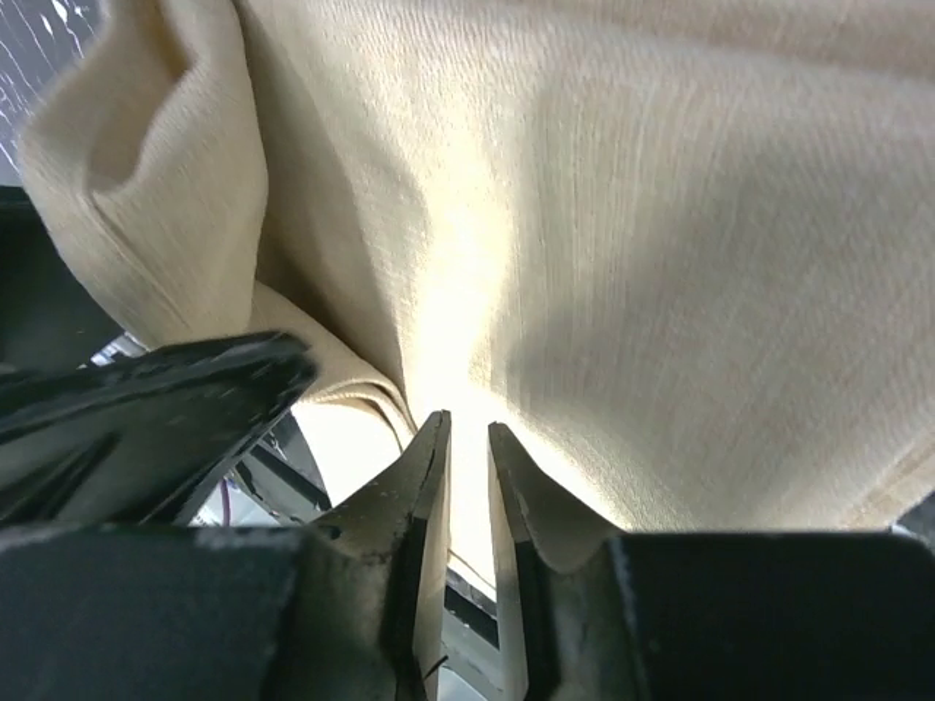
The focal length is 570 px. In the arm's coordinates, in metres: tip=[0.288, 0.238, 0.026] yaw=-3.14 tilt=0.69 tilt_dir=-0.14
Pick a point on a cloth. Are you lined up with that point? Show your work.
Cloth: at (624, 230)
Where the gripper would land if lowered vertically: (496, 402)
Error right in the picture ≈ 0.028 m
Error up in the picture ≈ 0.066 m
Picture right, in the arm's axes = (cos(yaw), sin(yaw)) = (cos(-3.14), sin(-3.14)) = (-1.000, -0.002)
Picture up, in the arm's axes = (-sin(yaw), cos(yaw)) = (0.002, -1.000)
Move = error right × picture right + error up × picture up = 0.028 × (-1.000, -0.002) + 0.066 × (0.002, -1.000) = (-0.028, -0.066) m
New position = tip + move = (0.288, 0.238) + (-0.028, -0.066) = (0.260, 0.172) m
Length of the move = √((-0.028)² + (-0.066)²) = 0.072 m
Lined up (within 0.02 m)? 0.072 ≥ 0.02, so no
